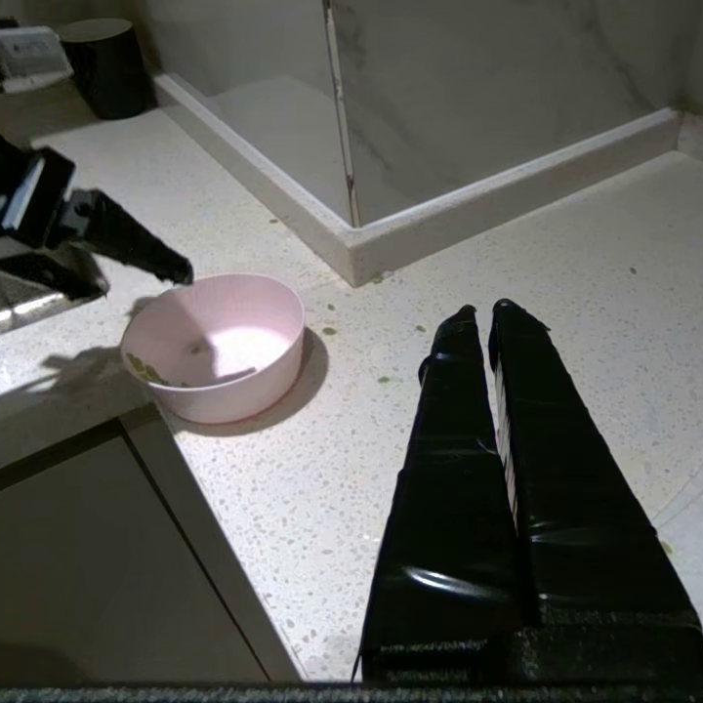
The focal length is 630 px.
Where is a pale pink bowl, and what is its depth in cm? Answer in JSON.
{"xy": [214, 335], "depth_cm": 48.1}
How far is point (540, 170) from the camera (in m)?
0.588
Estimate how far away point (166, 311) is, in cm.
45.2
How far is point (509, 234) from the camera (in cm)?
57.7
